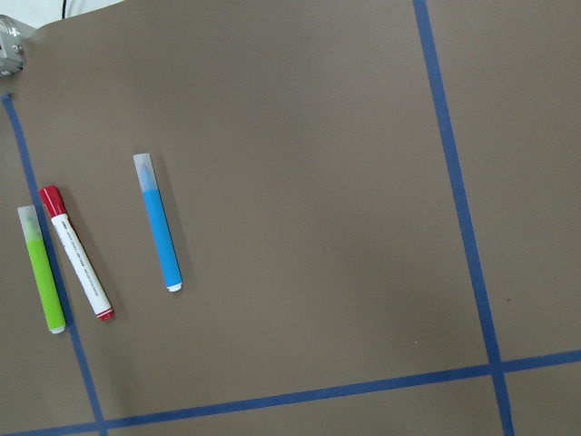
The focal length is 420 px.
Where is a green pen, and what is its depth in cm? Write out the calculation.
Position in the image: (27, 213)
Endpoints: (25, 206), (58, 332)
Span in the image = sqrt((58 - 25)**2 + (332 - 206)**2) = 130 px
Real span ~ 13.2 cm
Distance = focal length * real span / span in the image = 420 * 13.2 / 130 = 42.6 cm
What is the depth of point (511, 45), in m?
0.33
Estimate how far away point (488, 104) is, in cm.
34.1
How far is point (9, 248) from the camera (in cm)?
44.3
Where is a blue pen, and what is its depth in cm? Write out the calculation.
Position in the image: (154, 206)
Endpoints: (140, 153), (175, 290)
Span in the image = sqrt((175 - 140)**2 + (290 - 153)**2) = 141 px
Real span ~ 13.3 cm
Distance = focal length * real span / span in the image = 420 * 13.3 / 141 = 39.6 cm
